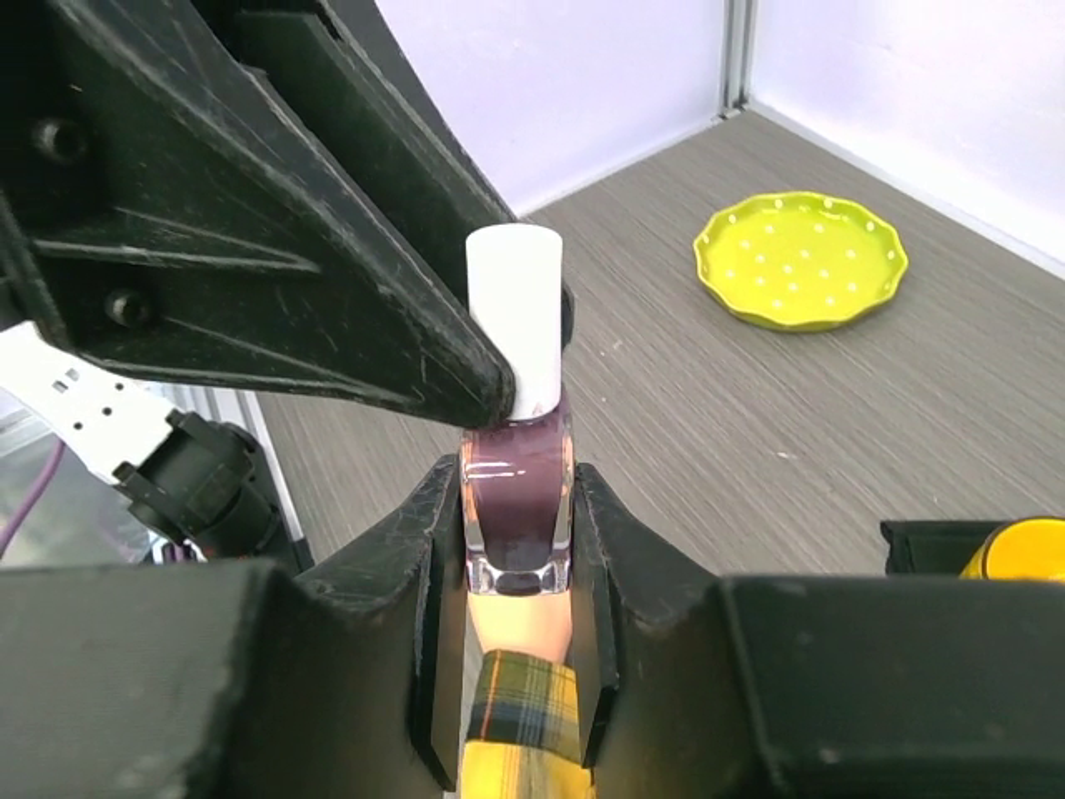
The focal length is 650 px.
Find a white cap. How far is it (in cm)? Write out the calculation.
Location: (513, 318)
Edge pixels: (514, 223), (514, 420)
Span in the image = 420 - 223 = 197 px
Actual span ≈ 3.2 cm
Depth = focal length * actual span / span in the image = 650 * 3.2 / 197 = 10.6 cm
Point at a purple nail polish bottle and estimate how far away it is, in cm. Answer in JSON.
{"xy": [518, 501], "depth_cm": 10.9}
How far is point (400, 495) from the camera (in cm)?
56.5
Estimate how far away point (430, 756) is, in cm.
8.3
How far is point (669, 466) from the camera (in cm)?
53.8
